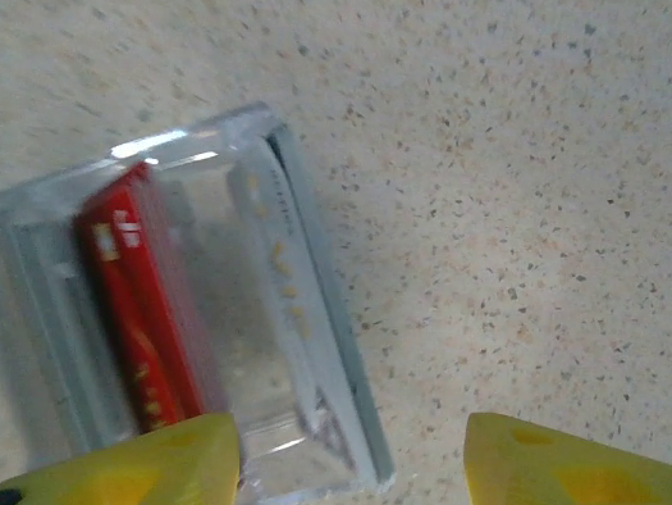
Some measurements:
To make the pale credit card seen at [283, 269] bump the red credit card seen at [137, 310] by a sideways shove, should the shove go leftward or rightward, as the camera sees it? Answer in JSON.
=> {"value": "leftward"}
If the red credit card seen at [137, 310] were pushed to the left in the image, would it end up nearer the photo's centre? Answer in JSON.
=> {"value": "no"}
